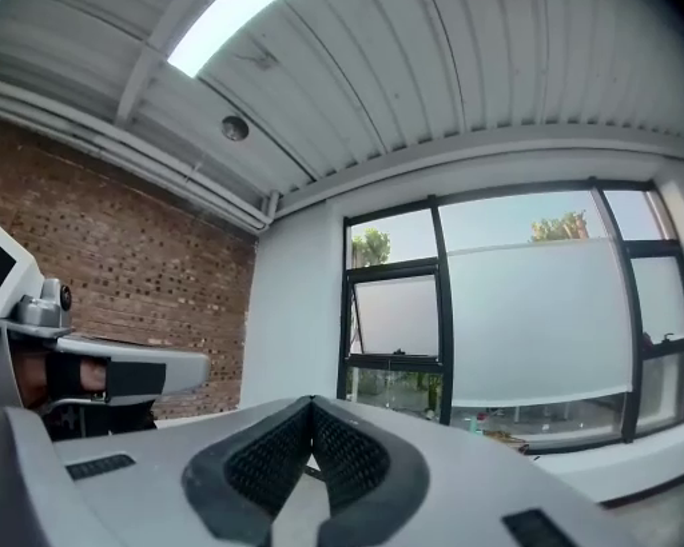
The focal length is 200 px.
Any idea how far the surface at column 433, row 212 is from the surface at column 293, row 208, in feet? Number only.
4.8
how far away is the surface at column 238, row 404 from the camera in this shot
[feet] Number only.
5.8
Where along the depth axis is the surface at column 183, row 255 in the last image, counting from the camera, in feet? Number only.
5.2
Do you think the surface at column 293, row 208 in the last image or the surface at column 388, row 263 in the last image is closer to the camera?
surface at column 388, row 263 in the last image
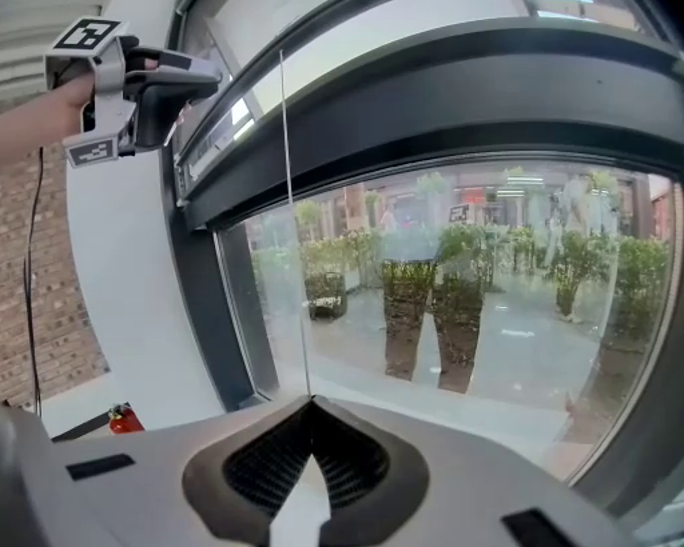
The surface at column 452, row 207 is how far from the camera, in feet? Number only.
0.8
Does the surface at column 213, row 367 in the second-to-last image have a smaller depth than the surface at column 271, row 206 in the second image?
no
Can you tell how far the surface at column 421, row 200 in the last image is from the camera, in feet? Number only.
0.9
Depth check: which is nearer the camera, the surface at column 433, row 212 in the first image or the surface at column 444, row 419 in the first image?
surface at column 444, row 419 in the first image
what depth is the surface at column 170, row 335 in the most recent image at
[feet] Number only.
1.4
